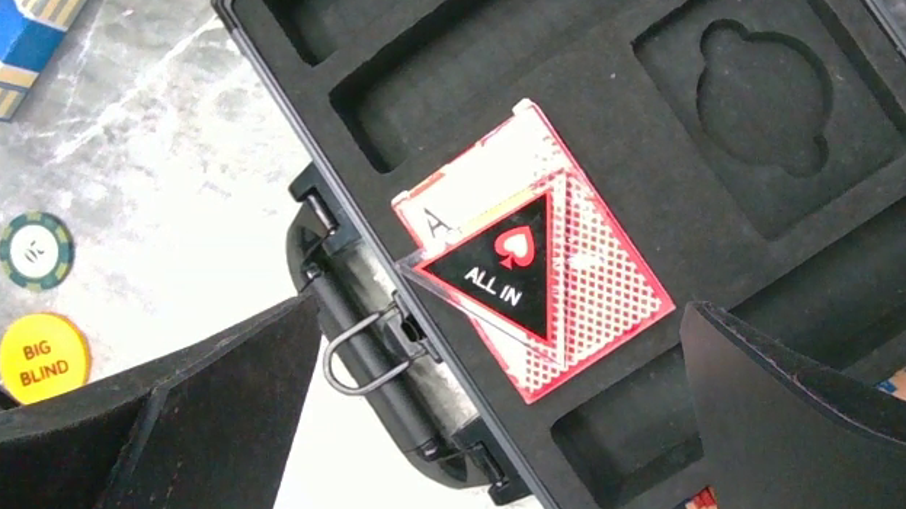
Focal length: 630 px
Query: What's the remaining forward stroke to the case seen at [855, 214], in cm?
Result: 7.1 centimetres
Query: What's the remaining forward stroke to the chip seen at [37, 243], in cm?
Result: 12.1 centimetres
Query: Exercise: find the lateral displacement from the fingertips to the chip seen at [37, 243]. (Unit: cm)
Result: left by 24.4 centimetres
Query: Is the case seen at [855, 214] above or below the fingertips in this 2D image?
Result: above
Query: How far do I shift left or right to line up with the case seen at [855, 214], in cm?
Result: right by 12.6 centimetres
